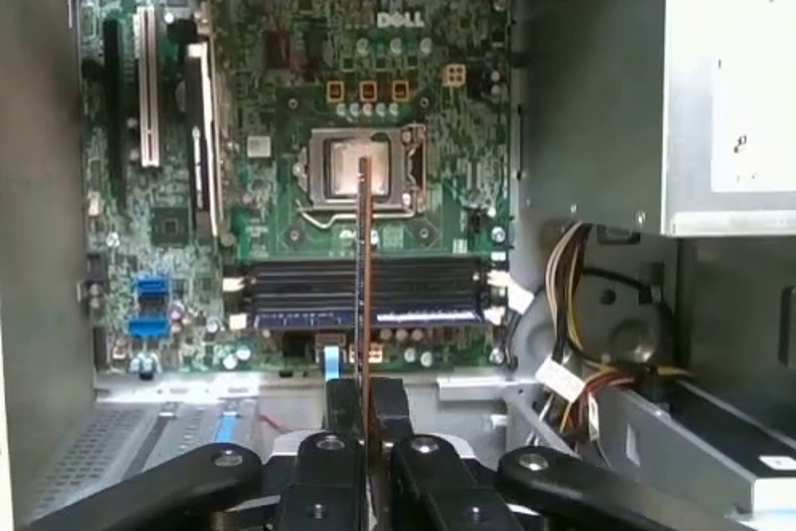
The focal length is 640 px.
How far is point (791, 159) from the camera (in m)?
0.226
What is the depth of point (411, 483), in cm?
10.4
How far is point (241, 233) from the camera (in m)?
0.369
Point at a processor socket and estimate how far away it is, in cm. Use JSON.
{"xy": [397, 149], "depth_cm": 36.0}
